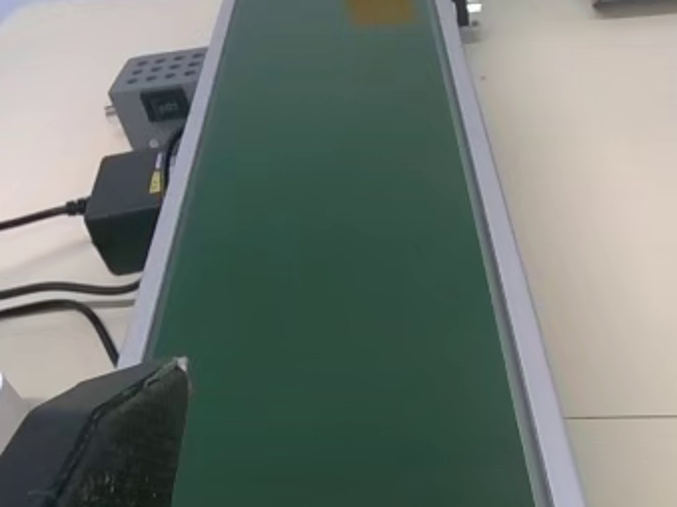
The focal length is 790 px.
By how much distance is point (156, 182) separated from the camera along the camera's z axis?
0.345 m

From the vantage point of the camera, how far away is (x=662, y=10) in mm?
462

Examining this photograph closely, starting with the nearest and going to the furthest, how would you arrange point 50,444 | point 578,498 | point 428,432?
point 50,444 → point 578,498 → point 428,432

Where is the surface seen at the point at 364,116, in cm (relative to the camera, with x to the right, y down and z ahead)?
(0.9, -4.7, 27.5)

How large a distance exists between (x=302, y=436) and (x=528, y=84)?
303 millimetres

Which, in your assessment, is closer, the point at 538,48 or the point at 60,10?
the point at 538,48

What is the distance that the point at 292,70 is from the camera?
0.318 m

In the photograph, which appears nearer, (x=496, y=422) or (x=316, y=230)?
(x=496, y=422)

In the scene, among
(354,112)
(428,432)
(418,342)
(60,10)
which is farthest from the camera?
(60,10)

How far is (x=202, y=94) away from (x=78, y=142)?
0.583 feet

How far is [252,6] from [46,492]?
348mm

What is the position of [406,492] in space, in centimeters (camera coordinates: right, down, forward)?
(1.4, 4.8, 15.4)

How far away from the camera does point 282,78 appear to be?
0.313 m

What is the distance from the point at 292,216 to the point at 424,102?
0.070m

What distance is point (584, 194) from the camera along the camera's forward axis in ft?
1.094

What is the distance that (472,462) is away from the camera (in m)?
0.156

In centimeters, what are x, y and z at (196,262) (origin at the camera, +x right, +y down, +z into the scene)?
(-4.0, 0.3, 22.8)

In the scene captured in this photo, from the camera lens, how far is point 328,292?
20.7cm

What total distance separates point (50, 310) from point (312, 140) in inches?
5.83

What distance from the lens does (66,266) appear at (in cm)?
36.6

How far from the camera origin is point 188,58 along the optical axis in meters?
0.435

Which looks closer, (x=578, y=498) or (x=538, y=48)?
(x=578, y=498)
